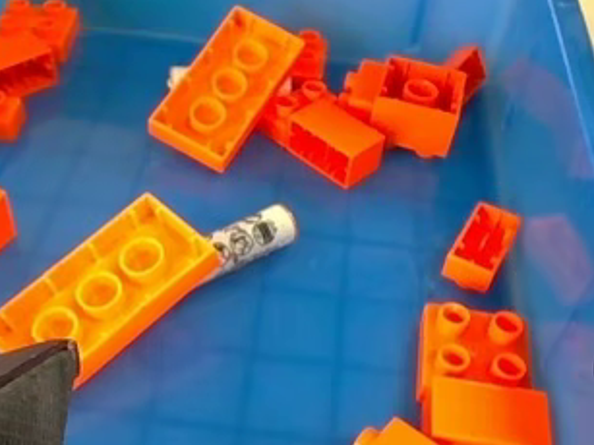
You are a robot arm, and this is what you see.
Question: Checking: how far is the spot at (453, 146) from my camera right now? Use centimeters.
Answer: Roughly 29.2 centimeters.

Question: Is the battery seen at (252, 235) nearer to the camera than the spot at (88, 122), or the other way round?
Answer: The battery seen at (252, 235) sits closer.

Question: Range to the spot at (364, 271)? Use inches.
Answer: Close to 9.5 inches.

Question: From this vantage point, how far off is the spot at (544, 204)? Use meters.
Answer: Maybe 0.230 meters.

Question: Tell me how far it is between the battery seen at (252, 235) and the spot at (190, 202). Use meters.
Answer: The distance is about 0.036 meters.

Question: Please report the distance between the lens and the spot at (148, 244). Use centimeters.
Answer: About 21.4 centimeters.

